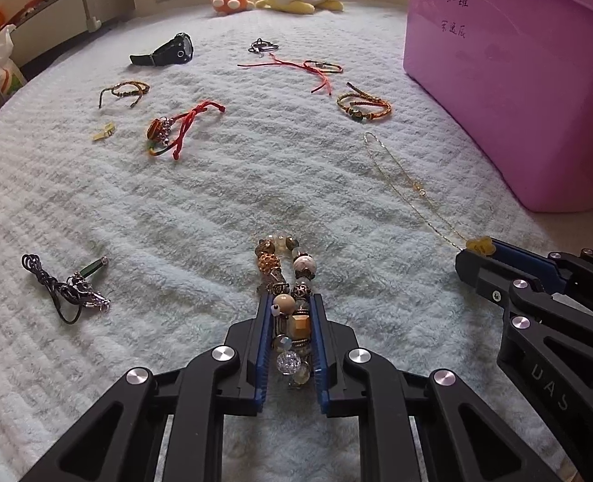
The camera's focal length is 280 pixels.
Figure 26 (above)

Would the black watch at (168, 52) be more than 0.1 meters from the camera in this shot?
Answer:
Yep
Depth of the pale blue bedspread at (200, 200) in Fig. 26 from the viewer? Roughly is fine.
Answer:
0.17 meters
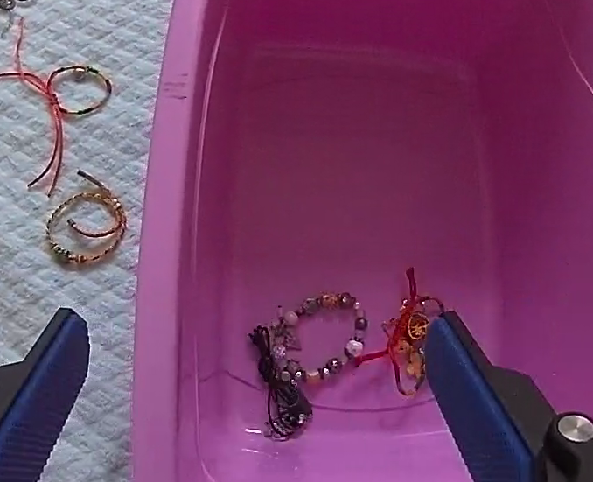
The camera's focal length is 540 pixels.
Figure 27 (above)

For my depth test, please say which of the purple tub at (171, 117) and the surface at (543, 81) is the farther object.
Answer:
The surface at (543, 81)
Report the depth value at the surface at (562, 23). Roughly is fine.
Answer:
0.30 meters
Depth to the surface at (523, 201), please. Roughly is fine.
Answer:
0.37 meters
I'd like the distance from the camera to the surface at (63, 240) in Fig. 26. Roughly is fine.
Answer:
0.15 meters
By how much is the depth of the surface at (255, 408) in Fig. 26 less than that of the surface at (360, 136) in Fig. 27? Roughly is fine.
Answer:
0.34 meters
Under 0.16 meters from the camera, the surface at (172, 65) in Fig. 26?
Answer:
Nope
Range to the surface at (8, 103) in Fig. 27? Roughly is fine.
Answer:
0.37 meters
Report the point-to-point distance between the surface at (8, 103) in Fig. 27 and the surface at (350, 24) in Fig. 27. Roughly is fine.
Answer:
0.28 meters
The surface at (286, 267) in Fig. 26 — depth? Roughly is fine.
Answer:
0.15 meters
